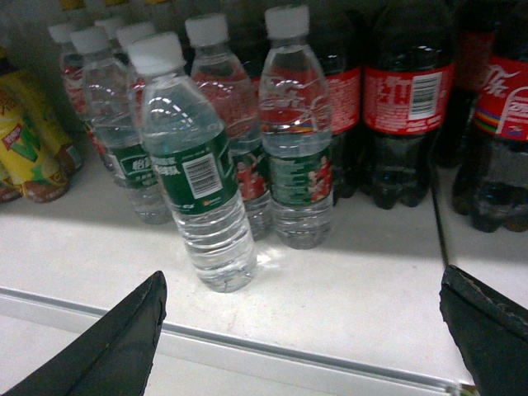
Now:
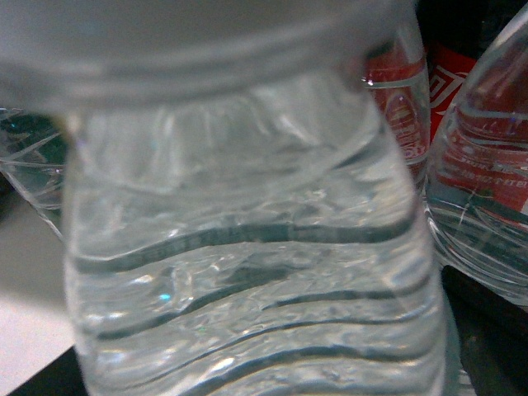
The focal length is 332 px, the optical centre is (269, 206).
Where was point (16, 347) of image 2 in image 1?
[88, 240]
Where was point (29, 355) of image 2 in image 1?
[95, 243]
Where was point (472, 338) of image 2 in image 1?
on the gripper
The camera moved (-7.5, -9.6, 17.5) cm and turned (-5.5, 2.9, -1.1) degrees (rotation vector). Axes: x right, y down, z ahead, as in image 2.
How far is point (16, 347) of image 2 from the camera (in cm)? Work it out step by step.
Match in image 1: (88, 240)
Lens distortion: small
Corrected for the turn = (88, 240) rotated by (5.5, -2.9, 1.1) degrees = (66, 205)
Disparity in y = 205 − 347 = -142 px
Pixels from centre = 205 − 206 = -1 px
Depth = (focal length × move down − pixels from centre × move ahead) ÷ disparity = (332 × (-9.6) − (-1) × 17.5) ÷ (-142) = (-3187.2 − (-17.5)) ÷ (-142) = -3169.7 ÷ (-142) = 22.3 cm
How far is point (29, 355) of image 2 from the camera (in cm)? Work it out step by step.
Match in image 1: (95, 243)
Lens distortion: small
Corrected for the turn = (95, 243) rotated by (5.5, -2.9, 1.1) degrees = (74, 208)
Disparity in y = 208 − 355 = -147 px
Pixels from centre = 208 − 206 = 2 px
Depth = (focal length × move down − pixels from centre × move ahead) ÷ disparity = (332 × (-9.6) − 2 × 17.5) ÷ (-147) = (-3187.2 − 35) ÷ (-147) = -3222.2 ÷ (-147) = 21.9 cm
